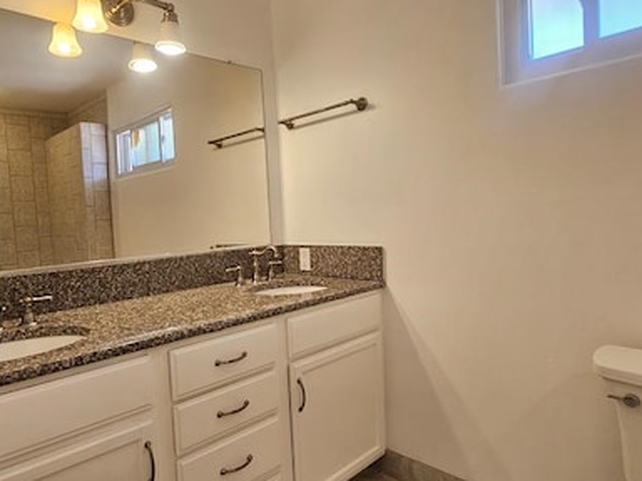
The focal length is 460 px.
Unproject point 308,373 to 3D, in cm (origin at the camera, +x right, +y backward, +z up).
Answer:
(-5, -167, -48)

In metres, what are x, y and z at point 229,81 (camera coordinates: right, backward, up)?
(-0.44, -2.17, 0.75)

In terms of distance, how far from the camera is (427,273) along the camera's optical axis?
1.90 meters

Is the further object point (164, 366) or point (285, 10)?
point (285, 10)

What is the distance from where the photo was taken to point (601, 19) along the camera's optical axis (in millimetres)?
1525

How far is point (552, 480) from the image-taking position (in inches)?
65.2

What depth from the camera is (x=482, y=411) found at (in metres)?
1.80

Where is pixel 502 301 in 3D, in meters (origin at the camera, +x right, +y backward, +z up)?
(0.63, -1.72, -0.22)

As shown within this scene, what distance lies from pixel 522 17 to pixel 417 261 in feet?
3.06

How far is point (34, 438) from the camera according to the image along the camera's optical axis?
3.23ft

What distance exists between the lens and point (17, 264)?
4.87 feet

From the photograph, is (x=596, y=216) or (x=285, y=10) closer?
(x=596, y=216)

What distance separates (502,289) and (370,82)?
988 millimetres

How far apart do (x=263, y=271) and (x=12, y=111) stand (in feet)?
4.05

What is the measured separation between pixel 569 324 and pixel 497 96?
0.80 meters

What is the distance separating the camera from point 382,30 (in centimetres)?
195

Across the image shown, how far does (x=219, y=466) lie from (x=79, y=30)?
1.60 metres

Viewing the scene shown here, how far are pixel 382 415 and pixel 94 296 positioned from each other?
4.23 feet

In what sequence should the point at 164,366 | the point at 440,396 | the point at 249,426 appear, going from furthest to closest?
1. the point at 440,396
2. the point at 249,426
3. the point at 164,366

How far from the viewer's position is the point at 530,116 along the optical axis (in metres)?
1.61

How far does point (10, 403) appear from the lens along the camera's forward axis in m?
0.95

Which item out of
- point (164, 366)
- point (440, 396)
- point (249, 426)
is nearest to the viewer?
point (164, 366)
